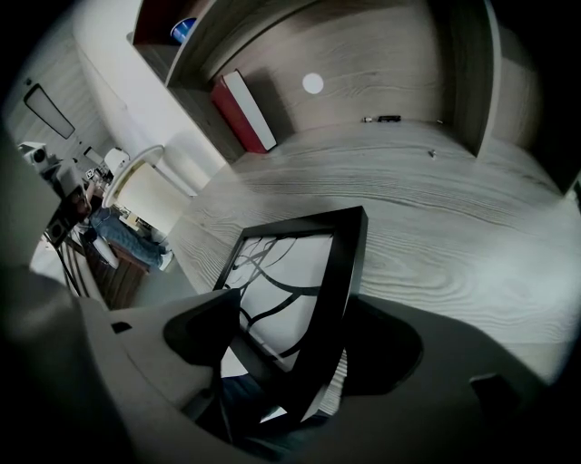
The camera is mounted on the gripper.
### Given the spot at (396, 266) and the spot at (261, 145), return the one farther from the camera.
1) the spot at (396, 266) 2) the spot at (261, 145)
2

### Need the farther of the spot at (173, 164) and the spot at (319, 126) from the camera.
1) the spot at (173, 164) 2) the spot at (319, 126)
1

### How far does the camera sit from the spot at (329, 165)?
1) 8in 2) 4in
1

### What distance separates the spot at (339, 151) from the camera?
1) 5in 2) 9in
2

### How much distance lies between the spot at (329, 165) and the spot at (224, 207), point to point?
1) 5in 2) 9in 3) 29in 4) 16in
2

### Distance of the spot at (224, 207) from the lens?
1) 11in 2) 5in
1

